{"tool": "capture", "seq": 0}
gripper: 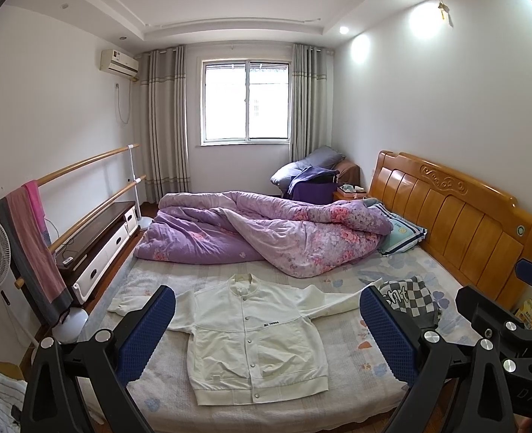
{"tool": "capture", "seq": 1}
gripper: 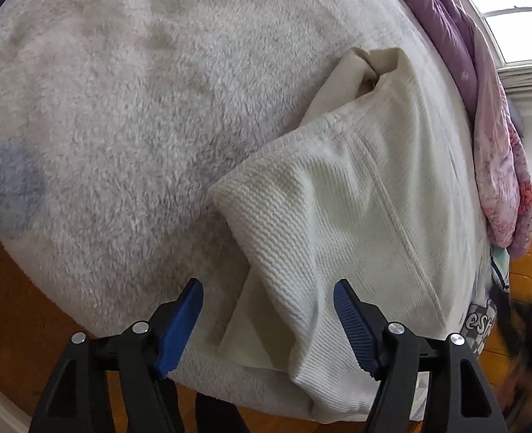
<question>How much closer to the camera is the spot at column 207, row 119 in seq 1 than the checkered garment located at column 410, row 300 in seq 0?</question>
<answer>70.4 cm</answer>
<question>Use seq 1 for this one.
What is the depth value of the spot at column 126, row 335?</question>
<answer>6.1 cm</answer>
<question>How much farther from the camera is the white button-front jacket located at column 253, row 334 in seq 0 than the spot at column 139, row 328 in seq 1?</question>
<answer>74.1 cm</answer>
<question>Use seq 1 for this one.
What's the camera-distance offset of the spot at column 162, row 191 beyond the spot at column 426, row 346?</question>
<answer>5.1 cm</answer>
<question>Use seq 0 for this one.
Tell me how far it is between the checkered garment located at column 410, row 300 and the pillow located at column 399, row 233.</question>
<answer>68.0 cm</answer>
